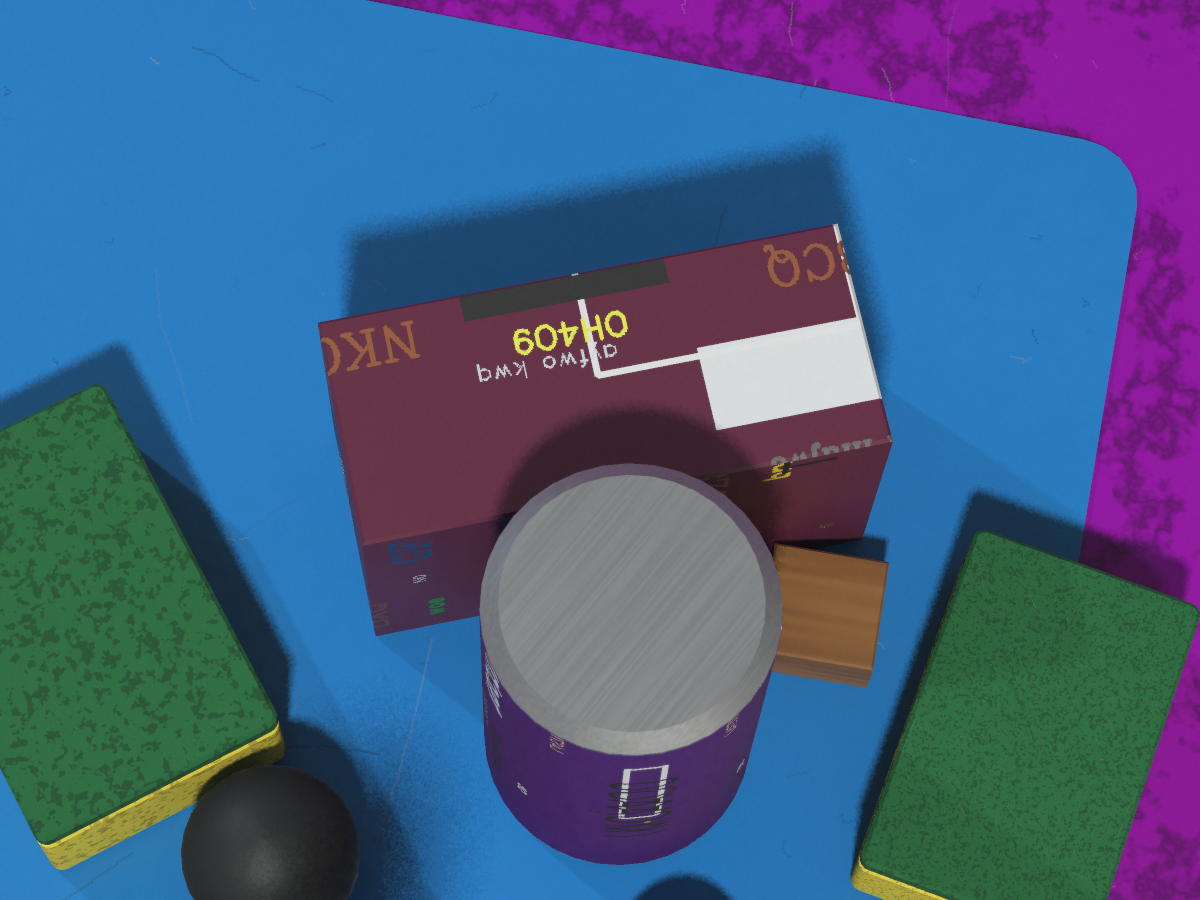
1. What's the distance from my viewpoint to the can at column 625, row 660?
roughly 73.9 cm
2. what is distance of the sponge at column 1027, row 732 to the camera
roughly 83.0 cm
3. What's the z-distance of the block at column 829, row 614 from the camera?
roughly 85.2 cm
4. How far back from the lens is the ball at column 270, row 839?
roughly 80.5 cm
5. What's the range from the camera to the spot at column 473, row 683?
roughly 86.3 cm
